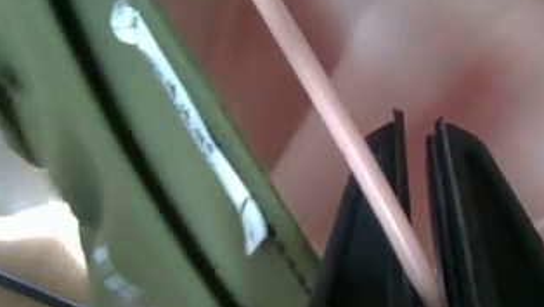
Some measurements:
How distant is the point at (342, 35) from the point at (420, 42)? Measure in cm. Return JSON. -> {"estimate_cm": 5.7}
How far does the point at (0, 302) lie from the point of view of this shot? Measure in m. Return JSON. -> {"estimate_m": 0.961}
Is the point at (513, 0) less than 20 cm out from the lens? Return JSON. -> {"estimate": false}
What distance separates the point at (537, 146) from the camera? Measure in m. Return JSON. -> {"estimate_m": 0.443}
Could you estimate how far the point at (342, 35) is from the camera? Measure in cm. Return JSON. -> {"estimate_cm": 40.6}
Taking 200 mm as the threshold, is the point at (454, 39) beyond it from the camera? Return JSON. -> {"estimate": true}
